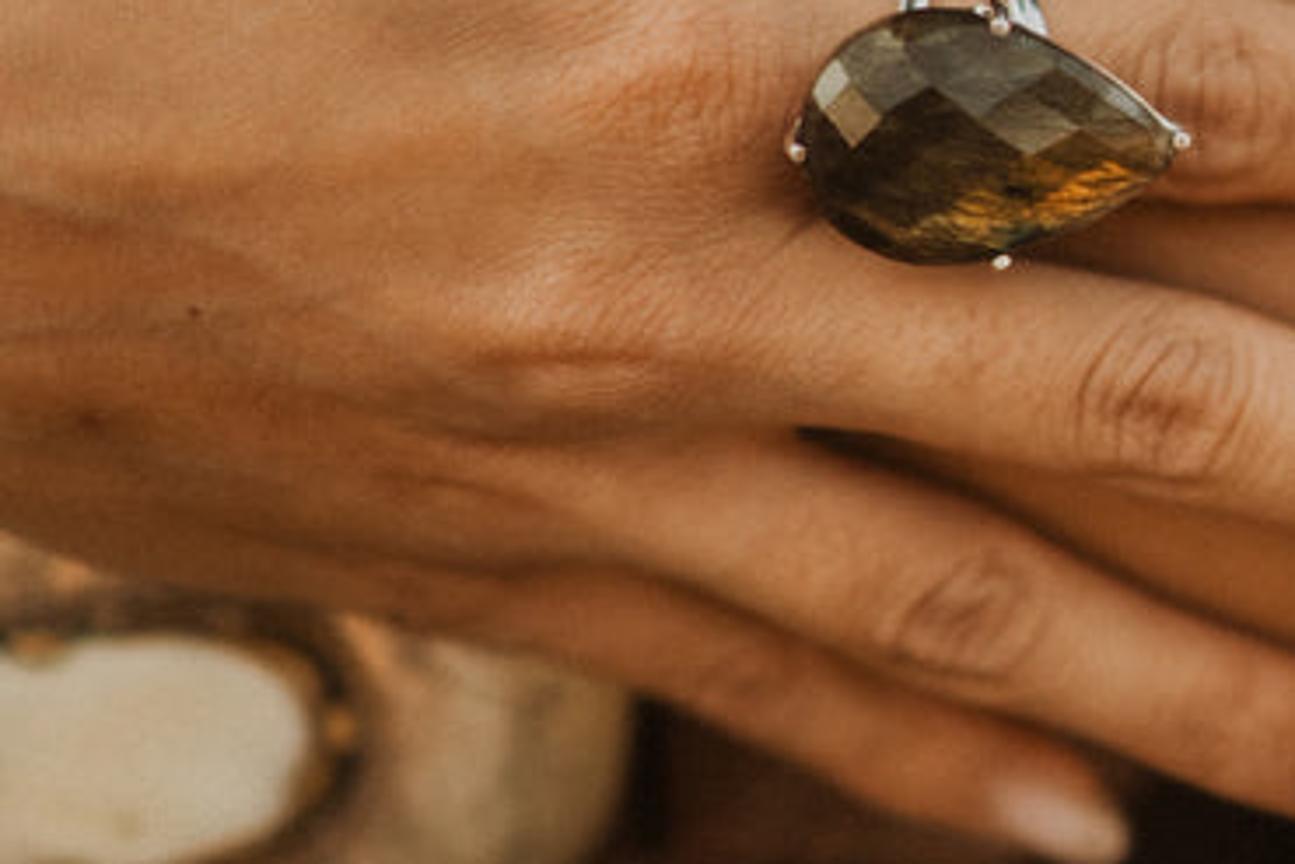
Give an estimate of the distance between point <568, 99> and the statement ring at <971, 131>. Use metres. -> 0.03
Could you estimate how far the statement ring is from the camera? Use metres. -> 0.24
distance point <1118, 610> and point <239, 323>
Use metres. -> 0.07
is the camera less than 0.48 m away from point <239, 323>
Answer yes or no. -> Yes
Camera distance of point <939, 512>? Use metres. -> 0.26
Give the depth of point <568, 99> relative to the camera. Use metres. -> 0.24
